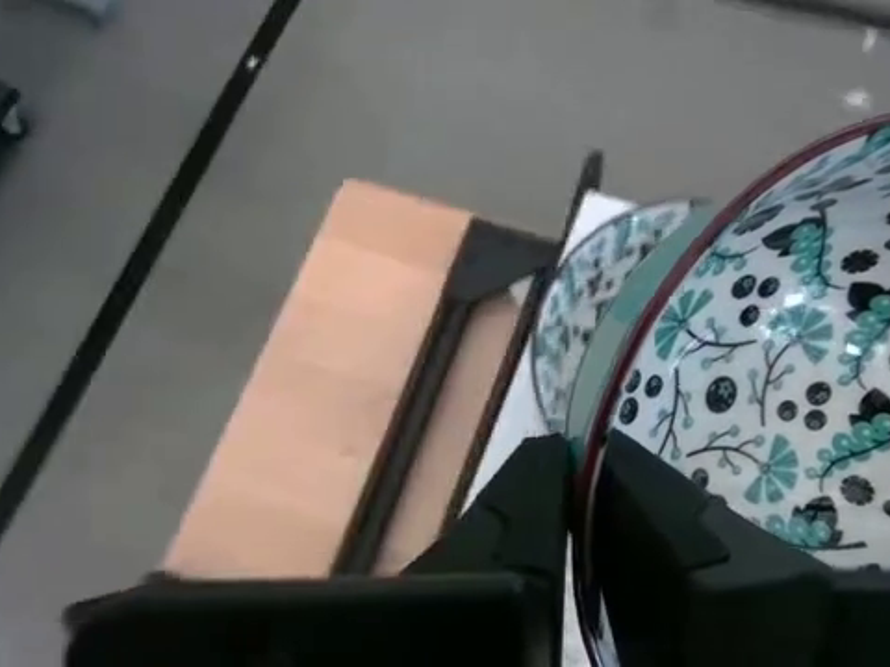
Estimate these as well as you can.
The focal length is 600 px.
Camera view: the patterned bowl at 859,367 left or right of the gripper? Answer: right
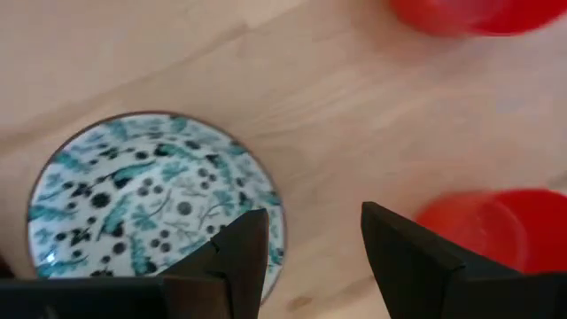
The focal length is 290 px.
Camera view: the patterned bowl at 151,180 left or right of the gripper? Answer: left
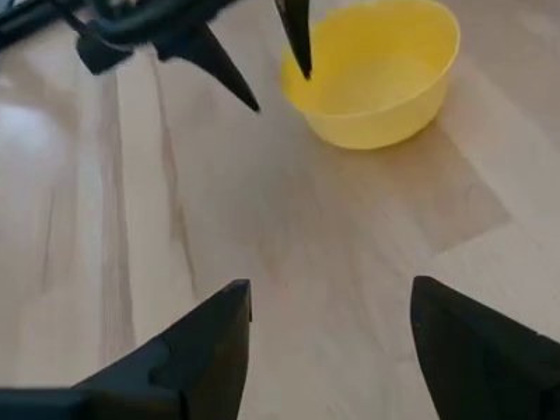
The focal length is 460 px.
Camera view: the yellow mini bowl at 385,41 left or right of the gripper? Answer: right
